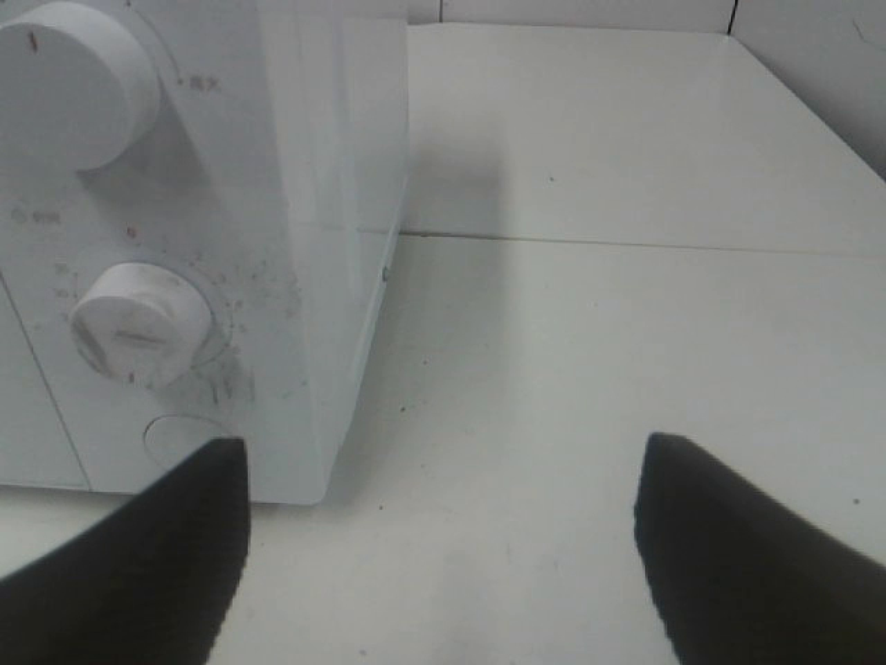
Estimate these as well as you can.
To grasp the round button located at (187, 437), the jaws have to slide left.
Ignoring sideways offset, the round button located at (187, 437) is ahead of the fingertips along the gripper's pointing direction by 120 mm.
